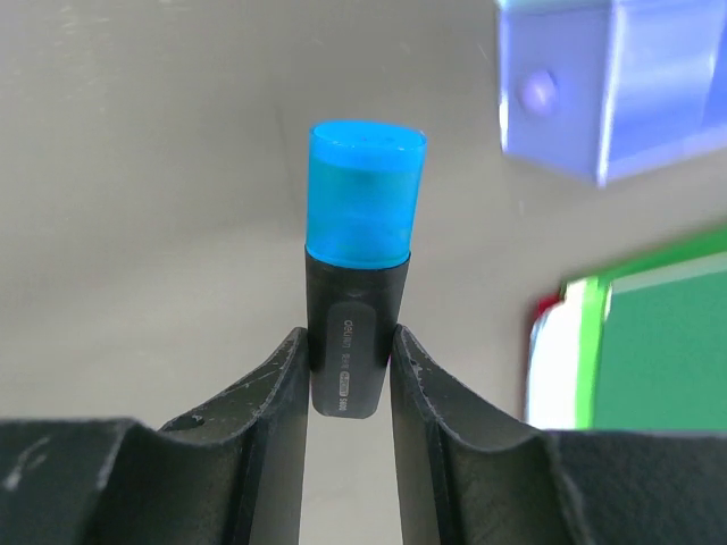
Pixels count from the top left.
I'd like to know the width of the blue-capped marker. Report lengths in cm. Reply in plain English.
Side to side, the width of the blue-capped marker is about 2.6 cm.
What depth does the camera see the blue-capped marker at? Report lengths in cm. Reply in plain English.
Relative to the camera, the blue-capped marker sits at a depth of 9.6 cm.
